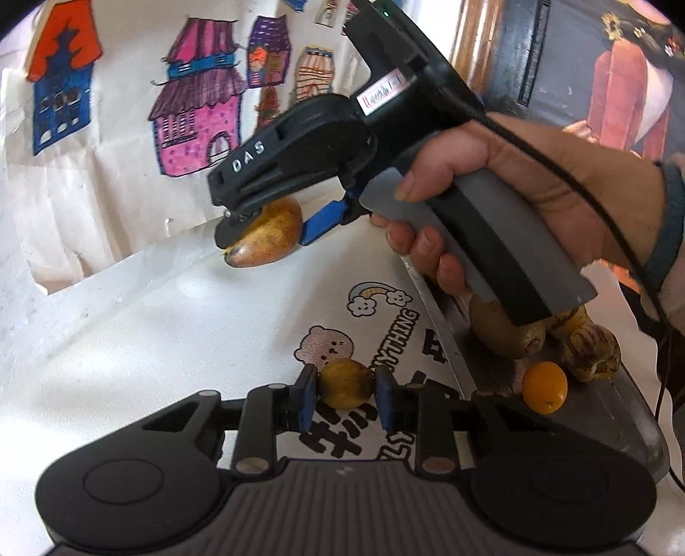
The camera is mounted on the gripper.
[INFO] lens-to-mango seen at <267, 235> distance: 8.9 inches
[INFO] measured distance the metal tray seen at <432, 299> to the brown fruit seen at <505, 338>: 2.5 inches
[INFO] 3D distance between the point at <388, 60> and the mango seen at <267, 235>: 5.9 inches
[INFO] the metal tray seen at <432, 299> depth from viewpoint: 9.0 inches
[INFO] the brown fruit seen at <505, 338> camera distance: 7.5 inches
[INFO] d(the point at <240, 371>, the point at <466, 41>): 23.5 inches
[INFO] the point at <466, 41> range from camera: 15.3 inches
